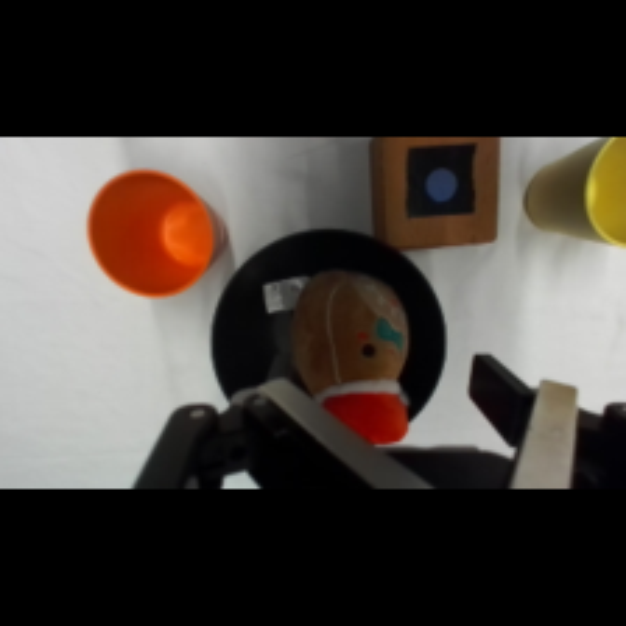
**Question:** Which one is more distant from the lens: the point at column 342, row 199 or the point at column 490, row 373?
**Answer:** the point at column 342, row 199

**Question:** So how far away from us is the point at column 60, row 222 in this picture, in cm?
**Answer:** approx. 28.8 centimetres

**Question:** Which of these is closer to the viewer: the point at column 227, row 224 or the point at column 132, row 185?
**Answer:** the point at column 132, row 185

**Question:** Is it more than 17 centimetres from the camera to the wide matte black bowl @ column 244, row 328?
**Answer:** yes

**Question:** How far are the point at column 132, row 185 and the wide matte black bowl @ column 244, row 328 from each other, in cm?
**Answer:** approx. 12.5 centimetres

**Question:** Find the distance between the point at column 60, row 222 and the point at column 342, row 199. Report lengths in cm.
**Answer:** approx. 24.1 centimetres

